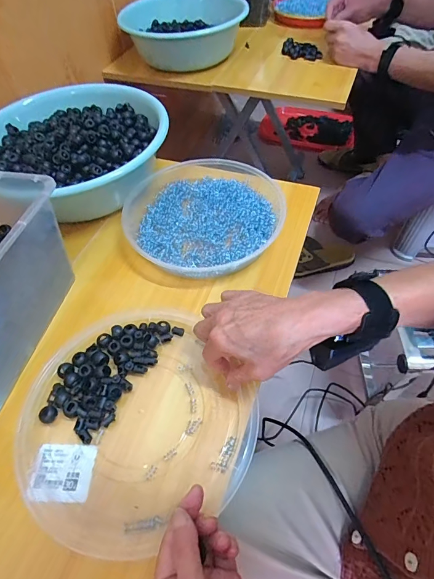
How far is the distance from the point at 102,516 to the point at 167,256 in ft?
0.982

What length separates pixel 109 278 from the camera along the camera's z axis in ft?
1.587

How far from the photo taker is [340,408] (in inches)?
33.35

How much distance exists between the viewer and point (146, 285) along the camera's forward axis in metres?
0.470

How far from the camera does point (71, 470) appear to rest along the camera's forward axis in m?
0.342

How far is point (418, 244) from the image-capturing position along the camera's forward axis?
104.4cm

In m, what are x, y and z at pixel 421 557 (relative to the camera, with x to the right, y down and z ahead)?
(0.149, 0.196, 0.259)

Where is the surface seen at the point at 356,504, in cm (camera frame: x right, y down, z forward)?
(13.4, 20.7, 34.0)

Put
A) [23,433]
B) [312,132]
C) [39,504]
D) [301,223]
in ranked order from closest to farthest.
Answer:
[39,504], [23,433], [301,223], [312,132]

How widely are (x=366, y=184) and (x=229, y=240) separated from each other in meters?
0.528

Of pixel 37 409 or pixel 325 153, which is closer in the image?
pixel 37 409

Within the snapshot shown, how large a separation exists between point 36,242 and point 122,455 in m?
0.244

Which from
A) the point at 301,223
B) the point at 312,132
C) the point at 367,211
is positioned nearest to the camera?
the point at 301,223

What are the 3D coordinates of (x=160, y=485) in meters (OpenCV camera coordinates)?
(-0.052, 0.182, 0.327)

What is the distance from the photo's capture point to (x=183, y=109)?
1414 mm

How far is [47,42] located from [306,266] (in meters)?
0.865

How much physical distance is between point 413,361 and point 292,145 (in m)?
1.077

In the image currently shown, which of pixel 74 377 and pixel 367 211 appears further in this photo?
pixel 367 211

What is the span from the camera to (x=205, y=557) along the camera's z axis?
10.85 inches

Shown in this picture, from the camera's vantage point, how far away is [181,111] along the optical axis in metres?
1.424

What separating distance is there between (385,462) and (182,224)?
1.260ft

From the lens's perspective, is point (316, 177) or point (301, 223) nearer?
point (301, 223)

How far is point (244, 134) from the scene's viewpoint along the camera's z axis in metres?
1.128
